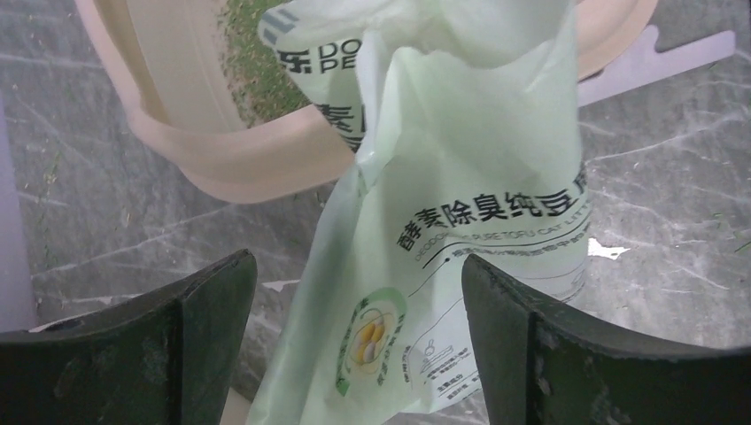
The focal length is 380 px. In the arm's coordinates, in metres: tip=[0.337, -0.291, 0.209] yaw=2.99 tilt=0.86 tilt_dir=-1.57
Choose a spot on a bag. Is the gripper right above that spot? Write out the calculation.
Bag: pixel (462, 185)
Where the gripper would land: (358, 259)
Gap right in the picture ≈ 0.039 m
Gap up in the picture ≈ 0.029 m
Picture right, in the arm's axes = (cos(yaw), sin(yaw)) = (cos(2.99), sin(2.99)) = (-0.989, 0.151)
Picture up, in the arm's axes = (-sin(yaw), cos(yaw)) = (-0.151, -0.989)
Move = gap right × picture right + gap up × picture up = 0.039 × (-0.989, 0.151) + 0.029 × (-0.151, -0.989) = (-0.043, -0.023) m
Goal = tip + move = (0.337, -0.291) + (-0.043, -0.023) = (0.294, -0.314) m
Distance to move = √((-0.043)² + (-0.023)²) = 0.049 m
Lined up (within 0.02 m)? 0.049 ≥ 0.02, so no
